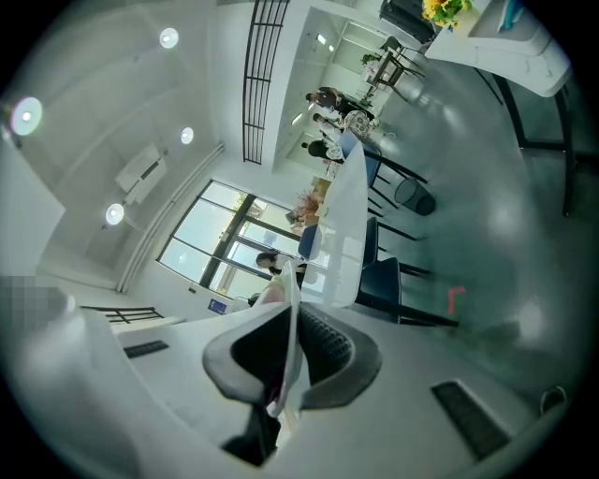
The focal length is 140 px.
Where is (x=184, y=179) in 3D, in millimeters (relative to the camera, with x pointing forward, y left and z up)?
(3870, 3833, 1928)

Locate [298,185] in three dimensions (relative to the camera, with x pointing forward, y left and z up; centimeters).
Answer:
(523.7, -0.1, 192.0)

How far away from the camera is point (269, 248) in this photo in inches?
175.16

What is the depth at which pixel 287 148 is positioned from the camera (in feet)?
18.025

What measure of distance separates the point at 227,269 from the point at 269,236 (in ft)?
5.460

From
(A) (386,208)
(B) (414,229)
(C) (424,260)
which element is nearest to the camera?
(C) (424,260)

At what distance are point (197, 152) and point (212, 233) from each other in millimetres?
3096

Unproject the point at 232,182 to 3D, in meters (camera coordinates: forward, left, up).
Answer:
(4.694, 2.365, 1.921)

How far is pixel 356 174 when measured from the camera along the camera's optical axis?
0.749 metres

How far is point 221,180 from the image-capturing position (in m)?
4.717

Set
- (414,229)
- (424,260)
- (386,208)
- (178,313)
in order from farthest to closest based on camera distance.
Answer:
(178,313) → (386,208) → (414,229) → (424,260)

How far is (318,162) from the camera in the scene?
5826 mm

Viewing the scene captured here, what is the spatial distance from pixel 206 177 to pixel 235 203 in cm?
163.3

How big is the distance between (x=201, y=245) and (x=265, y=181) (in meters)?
3.104

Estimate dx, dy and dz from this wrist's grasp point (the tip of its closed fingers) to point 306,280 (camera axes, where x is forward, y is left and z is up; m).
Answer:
(0.838, -0.065, -0.250)

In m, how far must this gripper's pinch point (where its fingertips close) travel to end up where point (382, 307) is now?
0.454

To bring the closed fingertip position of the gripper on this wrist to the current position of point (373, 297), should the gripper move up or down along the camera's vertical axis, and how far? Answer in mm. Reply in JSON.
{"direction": "down", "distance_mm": 148}

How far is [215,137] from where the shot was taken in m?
4.330

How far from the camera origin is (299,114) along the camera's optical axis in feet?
15.150

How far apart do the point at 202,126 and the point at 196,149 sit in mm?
833

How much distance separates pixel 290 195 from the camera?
16.476 ft

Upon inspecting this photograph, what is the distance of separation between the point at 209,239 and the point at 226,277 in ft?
4.329

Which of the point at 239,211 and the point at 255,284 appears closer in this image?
the point at 255,284

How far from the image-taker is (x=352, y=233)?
560mm

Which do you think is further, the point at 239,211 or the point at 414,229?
the point at 239,211

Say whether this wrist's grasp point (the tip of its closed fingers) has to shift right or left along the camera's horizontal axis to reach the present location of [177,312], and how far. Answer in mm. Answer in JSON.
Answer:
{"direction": "left", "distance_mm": 3234}

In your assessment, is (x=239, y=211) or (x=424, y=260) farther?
(x=239, y=211)
